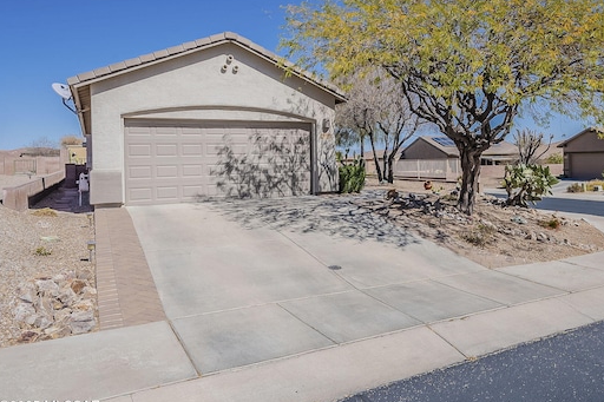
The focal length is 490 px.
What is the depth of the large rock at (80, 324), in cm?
600.4
